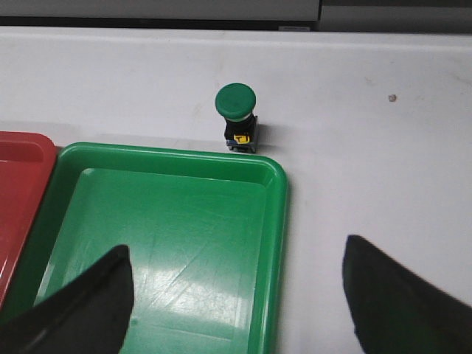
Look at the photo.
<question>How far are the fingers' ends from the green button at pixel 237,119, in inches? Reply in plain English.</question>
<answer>From the fingertips, the distance to the green button at pixel 237,119 comes to 9.0 in.</answer>
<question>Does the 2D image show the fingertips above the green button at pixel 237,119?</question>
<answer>No.</answer>
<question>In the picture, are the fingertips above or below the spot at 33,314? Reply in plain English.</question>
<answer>In the picture, the fingertips are above the spot at 33,314.</answer>
